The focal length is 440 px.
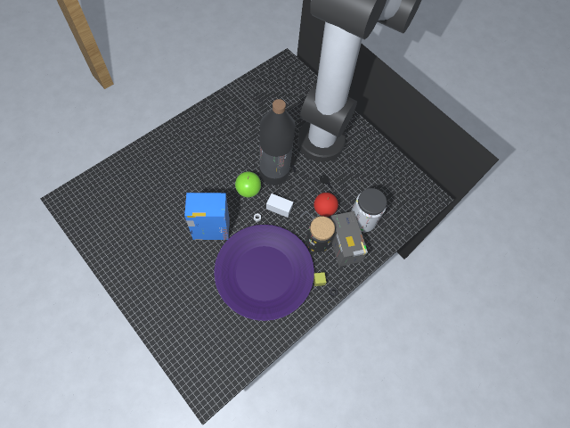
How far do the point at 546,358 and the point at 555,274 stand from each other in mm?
376

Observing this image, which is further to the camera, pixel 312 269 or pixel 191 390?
pixel 312 269

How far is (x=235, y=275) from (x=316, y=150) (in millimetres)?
440

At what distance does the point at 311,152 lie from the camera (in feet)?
4.25

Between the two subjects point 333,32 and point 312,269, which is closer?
point 333,32

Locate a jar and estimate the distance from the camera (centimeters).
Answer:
[370, 208], 112.8 centimeters

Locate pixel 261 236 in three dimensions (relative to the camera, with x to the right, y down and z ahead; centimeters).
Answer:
(-6.4, 6.2, 119.9)

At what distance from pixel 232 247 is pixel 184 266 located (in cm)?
13.6

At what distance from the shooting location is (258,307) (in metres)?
1.12

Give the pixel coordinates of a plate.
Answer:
[264,272]

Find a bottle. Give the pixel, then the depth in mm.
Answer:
(276, 144), 1088 mm

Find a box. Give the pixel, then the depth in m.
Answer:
(279, 205), 1.216 m

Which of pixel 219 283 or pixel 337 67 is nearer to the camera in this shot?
pixel 337 67

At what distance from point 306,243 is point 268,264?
0.12 meters

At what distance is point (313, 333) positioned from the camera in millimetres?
1744

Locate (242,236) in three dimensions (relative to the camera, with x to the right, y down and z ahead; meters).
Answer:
(-0.114, 0.061, 1.189)

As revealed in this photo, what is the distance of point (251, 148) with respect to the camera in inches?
52.37

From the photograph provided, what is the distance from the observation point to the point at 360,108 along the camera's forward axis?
1498 millimetres

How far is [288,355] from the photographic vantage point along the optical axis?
1.70 m

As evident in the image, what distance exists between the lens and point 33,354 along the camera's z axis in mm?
1651

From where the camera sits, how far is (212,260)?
46.27 inches
